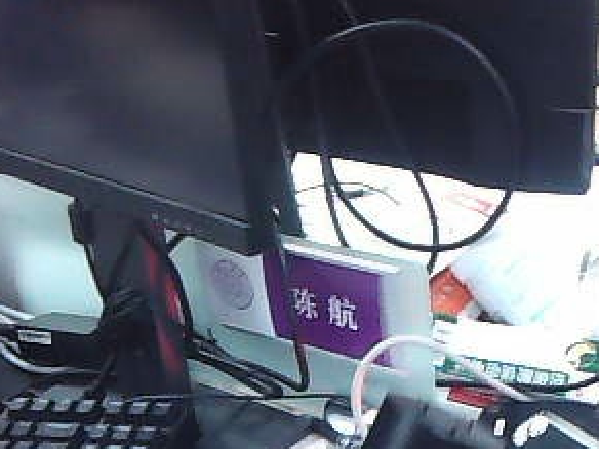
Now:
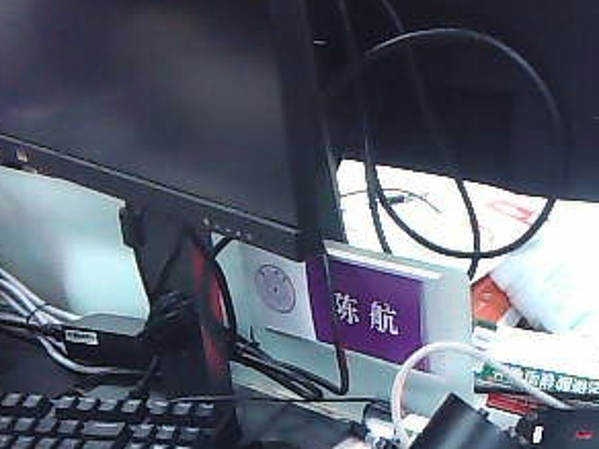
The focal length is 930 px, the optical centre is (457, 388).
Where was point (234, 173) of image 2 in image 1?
[183, 167]
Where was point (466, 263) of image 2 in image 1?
[426, 256]
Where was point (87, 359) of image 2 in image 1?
[40, 359]
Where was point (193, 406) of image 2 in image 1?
[150, 405]
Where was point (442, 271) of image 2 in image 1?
[400, 265]
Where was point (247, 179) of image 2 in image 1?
[195, 173]
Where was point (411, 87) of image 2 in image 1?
[366, 79]
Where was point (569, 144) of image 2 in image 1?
[525, 135]
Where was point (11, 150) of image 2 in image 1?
out of view
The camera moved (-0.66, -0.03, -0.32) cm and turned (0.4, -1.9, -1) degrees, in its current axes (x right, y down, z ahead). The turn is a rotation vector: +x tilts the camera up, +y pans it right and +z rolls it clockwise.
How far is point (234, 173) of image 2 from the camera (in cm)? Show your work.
Same point in image 1: (183, 167)
Lens distortion: small
With the camera's turn undone = (183, 167) rotated by (-0.4, 1.9, 1) degrees = (220, 171)
Disparity in x = 220 - 234 = -14 px
Pixels from centre = 220 - 457 = -237 px
Depth = (focal length * move right - pixels from centre * move ahead) / disparity = (930 * (-0.66) - (-237) * (-0.32)) / (-14) = (-613.8 - 75.84) / (-14) = -689.64 / (-14) = 49.3 cm
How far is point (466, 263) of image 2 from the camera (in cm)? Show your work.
Same point in image 1: (426, 256)
Lens distortion: small
With the camera's turn undone = (426, 256) rotated by (-0.4, 1.9, 1) degrees = (459, 262)
Disparity in x = 459 - 466 = -7 px, too small to triangulate
Estimated depth ~ 79.5 cm
